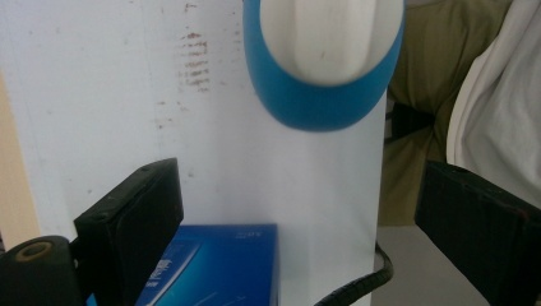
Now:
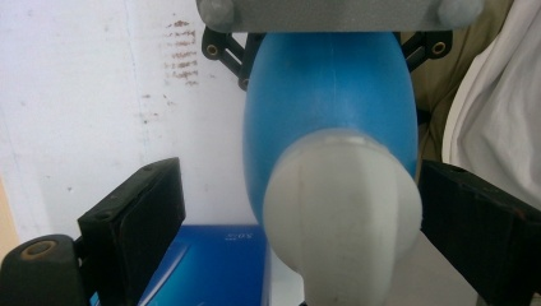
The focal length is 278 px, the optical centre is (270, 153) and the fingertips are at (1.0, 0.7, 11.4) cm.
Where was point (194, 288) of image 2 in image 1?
[206, 282]
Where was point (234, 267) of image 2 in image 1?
[243, 262]
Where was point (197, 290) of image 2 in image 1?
[208, 286]
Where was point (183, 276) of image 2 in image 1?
[194, 273]
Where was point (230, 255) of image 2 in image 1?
[240, 252]
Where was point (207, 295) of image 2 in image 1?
[218, 287]
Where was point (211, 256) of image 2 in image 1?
[221, 253]
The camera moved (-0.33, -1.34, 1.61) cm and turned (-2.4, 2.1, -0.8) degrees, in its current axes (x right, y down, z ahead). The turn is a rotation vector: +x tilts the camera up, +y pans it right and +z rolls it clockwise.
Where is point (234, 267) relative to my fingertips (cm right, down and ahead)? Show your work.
Same point in image 1: (243, 262)
Lens distortion: small
Corrected for the turn = (243, 262) rotated by (2.4, -2.1, 0.8) degrees = (232, 249)
Disparity in y = 249 - 267 = -18 px
Pixels from centre = 249 - 153 = 96 px
Depth = (focal length * move down - pixels from centre * move ahead) / disparity = (278 * (-1.34) - 96 * 1.61) / (-18) = (-372.52 - 154.56) / (-18) = -527.08 / (-18) = 29.3 cm
Right of the camera = (x - centre x) * depth / focal length = (234 - 270) * 29.3 / 278 = -3.8 cm
Down from the camera = (y - centre y) * depth / focal length = (267 - 153) * 29.3 / 278 = 12.0 cm
Offset = (right, down, depth) - fingertips = (-3.8, 12.0, 29.3) - (1.0, 0.7, 11.4) = (-4.8, 11.3, 17.9) cm
If I closed now, would that point be between the fingertips? no
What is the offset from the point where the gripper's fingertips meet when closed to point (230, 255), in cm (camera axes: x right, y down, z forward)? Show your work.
Same point in image 1: (240, 252)
Lens distortion: small
Corrected for the turn = (240, 252) rotated by (2.4, -2.1, 0.8) degrees = (229, 239)
Disparity in y = 239 - 255 = -16 px
Pixels from centre = 239 - 153 = 86 px
Depth = (focal length * move down - pixels from centre * move ahead) / disparity = (278 * (-1.34) - 86 * 1.61) / (-16) = (-372.52 - 138.46) / (-16) = -510.98 / (-16) = 31.9 cm
Right of the camera = (x - centre x) * depth / focal length = (230 - 270) * 31.9 / 278 = -4.6 cm
Down from the camera = (y - centre y) * depth / focal length = (255 - 153) * 31.9 / 278 = 11.7 cm
Offset = (right, down, depth) - fingertips = (-4.6, 11.7, 31.9) - (1.0, 0.7, 11.4) = (-5.6, 11.0, 20.5) cm
If I closed now, would that point be between the fingertips? no
